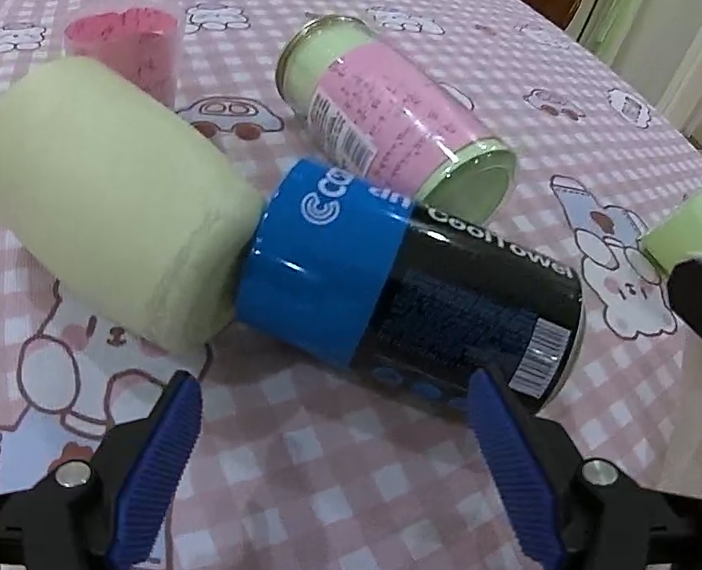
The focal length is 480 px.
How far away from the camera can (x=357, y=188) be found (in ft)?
0.51

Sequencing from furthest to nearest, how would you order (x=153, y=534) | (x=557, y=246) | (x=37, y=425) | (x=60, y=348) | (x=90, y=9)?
(x=90, y=9), (x=557, y=246), (x=60, y=348), (x=37, y=425), (x=153, y=534)

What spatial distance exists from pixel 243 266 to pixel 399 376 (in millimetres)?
61

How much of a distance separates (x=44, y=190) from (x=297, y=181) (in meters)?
0.08

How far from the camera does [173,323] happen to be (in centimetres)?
13.6

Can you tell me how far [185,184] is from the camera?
134 millimetres

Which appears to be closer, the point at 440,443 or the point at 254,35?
the point at 440,443

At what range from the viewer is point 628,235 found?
0.29 metres

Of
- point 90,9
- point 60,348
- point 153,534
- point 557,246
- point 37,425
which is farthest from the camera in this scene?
point 90,9

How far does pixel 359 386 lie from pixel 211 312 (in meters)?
0.07

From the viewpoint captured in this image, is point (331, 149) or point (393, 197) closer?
point (393, 197)

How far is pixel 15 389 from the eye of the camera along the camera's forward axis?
5.66 inches

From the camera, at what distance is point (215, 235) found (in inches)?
5.19

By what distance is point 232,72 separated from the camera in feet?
0.99

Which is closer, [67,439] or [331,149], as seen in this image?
[67,439]

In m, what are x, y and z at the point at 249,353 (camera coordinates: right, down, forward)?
(-0.039, 0.027, 0.181)

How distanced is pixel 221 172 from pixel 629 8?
2.36m

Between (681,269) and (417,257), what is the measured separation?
84 millimetres

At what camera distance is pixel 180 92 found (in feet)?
0.90

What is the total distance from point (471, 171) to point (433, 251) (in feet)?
0.21

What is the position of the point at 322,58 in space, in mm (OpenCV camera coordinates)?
(-14, -115, 228)

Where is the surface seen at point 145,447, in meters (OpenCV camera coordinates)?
(-0.039, 0.032, 0.084)

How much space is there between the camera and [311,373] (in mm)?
182
